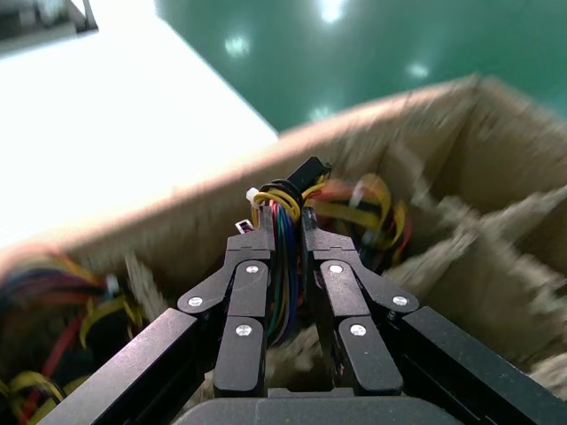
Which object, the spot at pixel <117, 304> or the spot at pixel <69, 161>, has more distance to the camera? spot at pixel <69, 161>
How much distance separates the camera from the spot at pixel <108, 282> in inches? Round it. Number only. 8
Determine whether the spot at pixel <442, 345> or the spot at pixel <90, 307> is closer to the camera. spot at pixel <442, 345>
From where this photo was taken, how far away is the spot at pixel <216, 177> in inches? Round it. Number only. 9
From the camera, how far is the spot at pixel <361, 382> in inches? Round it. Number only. 3
